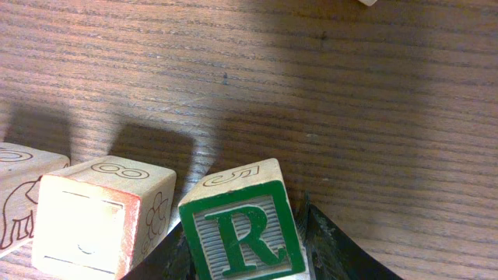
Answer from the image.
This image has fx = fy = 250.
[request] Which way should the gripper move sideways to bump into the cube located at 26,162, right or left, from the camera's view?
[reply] left
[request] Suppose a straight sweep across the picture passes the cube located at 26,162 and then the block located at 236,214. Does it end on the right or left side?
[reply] right
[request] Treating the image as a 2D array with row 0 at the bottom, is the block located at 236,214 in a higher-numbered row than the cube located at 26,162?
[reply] no
